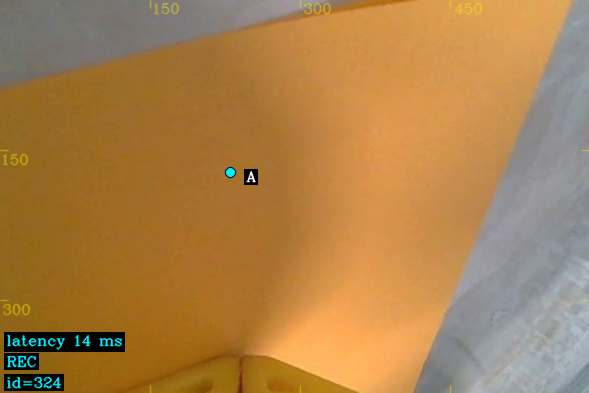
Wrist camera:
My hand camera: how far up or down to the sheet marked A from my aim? Up 0.043 metres
